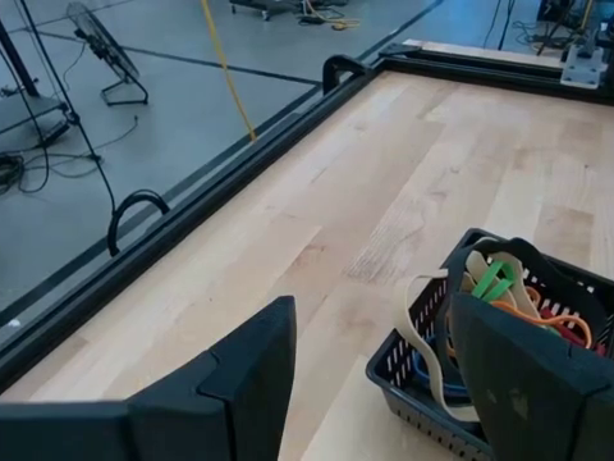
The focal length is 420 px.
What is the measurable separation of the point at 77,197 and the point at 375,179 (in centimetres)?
189.1

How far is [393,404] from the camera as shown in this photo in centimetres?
23.8

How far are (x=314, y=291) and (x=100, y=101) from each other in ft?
9.706

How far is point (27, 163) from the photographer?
7.342 ft

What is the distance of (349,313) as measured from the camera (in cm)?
31.5

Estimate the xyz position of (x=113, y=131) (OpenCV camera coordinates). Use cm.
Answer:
(-111.8, -57.4, 247.0)

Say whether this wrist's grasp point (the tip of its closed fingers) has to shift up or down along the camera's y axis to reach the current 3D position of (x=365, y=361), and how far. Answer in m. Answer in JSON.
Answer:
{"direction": "down", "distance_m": 0.070}

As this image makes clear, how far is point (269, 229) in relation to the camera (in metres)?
0.398

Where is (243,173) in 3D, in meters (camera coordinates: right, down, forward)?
(-0.068, -0.062, 0.456)

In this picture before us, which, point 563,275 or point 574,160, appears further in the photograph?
point 574,160

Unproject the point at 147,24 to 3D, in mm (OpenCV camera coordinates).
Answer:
(-1543, -2002, 4136)

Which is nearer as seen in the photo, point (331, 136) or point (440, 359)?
point (440, 359)

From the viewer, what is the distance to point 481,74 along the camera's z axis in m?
0.619

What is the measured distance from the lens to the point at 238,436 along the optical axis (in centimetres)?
6.2

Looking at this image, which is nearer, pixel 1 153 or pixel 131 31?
pixel 1 153

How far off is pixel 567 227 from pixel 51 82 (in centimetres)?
338.4

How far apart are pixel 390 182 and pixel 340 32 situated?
3.631 metres

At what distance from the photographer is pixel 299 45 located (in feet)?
11.277

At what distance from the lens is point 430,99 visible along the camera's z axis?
597 mm

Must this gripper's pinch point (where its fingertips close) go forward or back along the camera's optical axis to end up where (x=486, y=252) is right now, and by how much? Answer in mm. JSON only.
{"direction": "forward", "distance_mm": 167}

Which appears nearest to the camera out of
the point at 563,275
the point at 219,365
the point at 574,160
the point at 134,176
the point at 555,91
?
the point at 219,365

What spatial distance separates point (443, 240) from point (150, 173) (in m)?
1.953

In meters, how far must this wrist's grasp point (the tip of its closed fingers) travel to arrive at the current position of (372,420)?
0.173

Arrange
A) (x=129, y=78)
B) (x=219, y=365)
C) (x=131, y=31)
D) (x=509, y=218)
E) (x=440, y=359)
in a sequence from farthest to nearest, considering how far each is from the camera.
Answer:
(x=131, y=31)
(x=129, y=78)
(x=509, y=218)
(x=440, y=359)
(x=219, y=365)

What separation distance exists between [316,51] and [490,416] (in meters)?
3.538

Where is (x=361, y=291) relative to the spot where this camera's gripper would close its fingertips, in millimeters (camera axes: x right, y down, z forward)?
(27, 29, 223)

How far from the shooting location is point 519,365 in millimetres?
70
